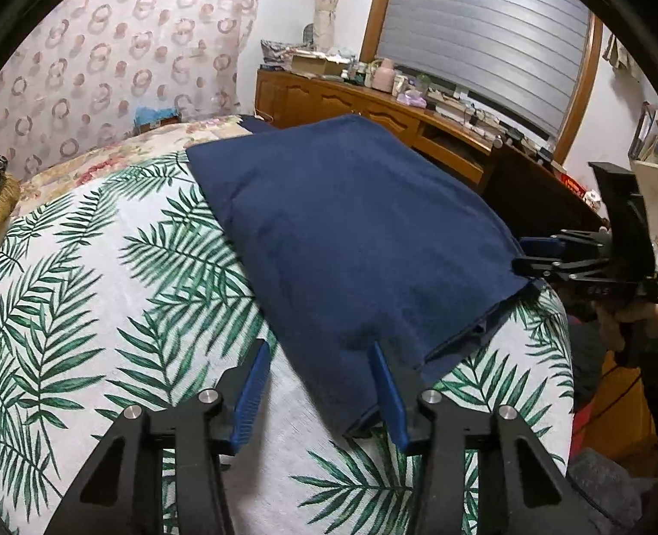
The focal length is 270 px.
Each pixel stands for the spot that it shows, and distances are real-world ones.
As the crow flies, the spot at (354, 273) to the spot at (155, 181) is 23.7 centimetres.
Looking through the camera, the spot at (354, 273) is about 15.3 centimetres away.
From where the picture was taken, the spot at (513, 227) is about 70.3 centimetres away.
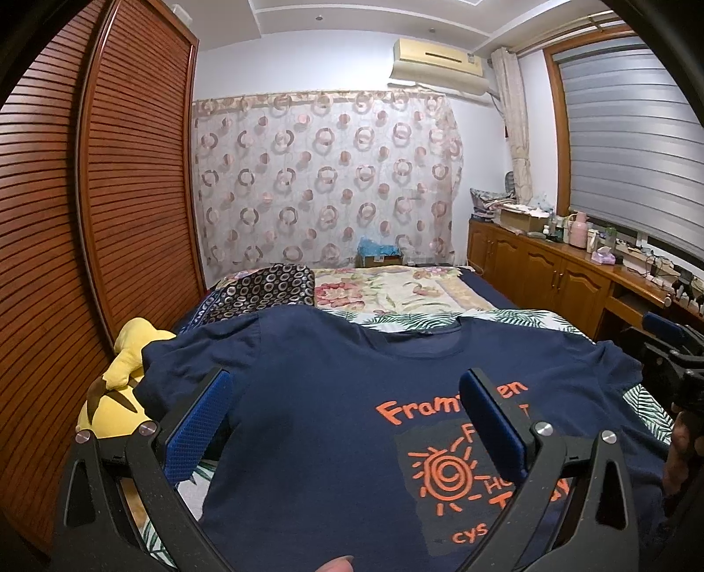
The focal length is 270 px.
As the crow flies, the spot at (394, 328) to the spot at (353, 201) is 181.5 centimetres.
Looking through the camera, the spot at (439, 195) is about 209.0 centimetres away.
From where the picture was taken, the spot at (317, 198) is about 203.5 centimetres away.
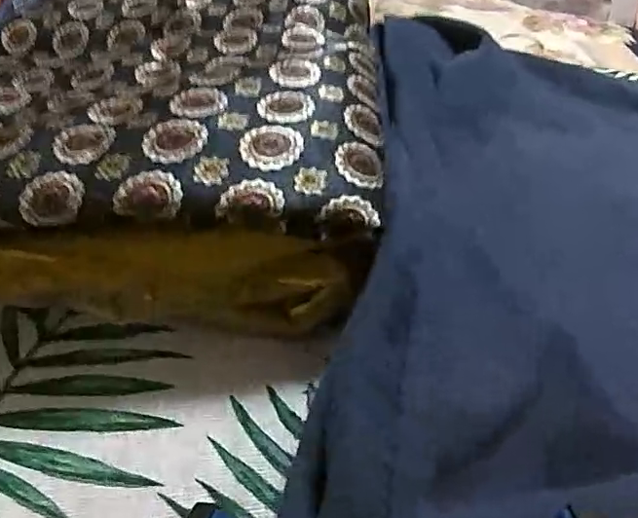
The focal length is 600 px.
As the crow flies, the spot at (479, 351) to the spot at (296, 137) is 6.9 centimetres.
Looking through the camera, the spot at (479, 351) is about 13.2 centimetres away.
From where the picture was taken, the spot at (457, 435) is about 11.6 centimetres away.
